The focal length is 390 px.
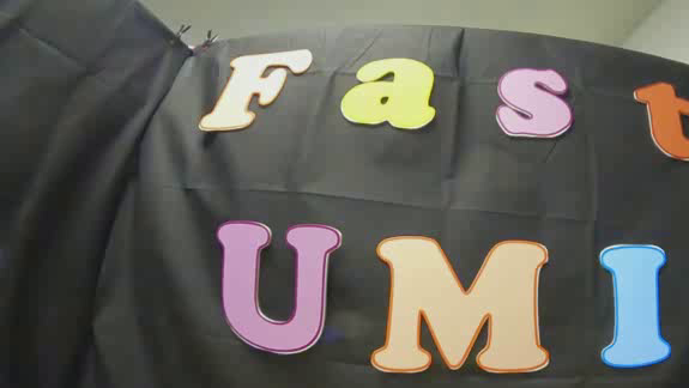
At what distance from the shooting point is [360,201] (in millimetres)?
853

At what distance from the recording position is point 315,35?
48.15 inches

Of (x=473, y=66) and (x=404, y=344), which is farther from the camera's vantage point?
(x=473, y=66)

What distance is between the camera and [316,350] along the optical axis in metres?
0.753

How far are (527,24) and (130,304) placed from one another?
2743 millimetres

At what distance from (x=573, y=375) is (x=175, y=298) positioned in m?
0.959

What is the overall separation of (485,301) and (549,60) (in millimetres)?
796

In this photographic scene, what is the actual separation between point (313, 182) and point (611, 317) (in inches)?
29.58

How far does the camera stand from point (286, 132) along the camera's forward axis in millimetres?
1003

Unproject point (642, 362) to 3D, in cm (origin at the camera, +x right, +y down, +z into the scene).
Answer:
(60.1, 38.6, 53.7)

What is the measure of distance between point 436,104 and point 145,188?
2.783 ft

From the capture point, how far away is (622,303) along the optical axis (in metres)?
0.602

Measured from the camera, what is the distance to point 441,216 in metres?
0.788

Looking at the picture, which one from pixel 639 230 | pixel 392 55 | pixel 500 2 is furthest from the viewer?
pixel 500 2

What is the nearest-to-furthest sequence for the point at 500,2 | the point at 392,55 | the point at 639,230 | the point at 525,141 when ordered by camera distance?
the point at 639,230 → the point at 525,141 → the point at 392,55 → the point at 500,2

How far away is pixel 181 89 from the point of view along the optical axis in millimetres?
1197

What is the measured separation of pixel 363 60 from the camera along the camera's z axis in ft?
3.560

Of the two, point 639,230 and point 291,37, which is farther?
point 291,37

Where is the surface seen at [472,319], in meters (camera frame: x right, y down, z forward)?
(0.245, 0.278, 0.680)

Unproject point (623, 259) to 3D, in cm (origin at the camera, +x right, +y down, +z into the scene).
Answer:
(57.7, 14.2, 63.4)

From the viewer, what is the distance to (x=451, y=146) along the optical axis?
865 mm

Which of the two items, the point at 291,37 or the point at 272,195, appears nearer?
the point at 272,195

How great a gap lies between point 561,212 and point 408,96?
508 millimetres
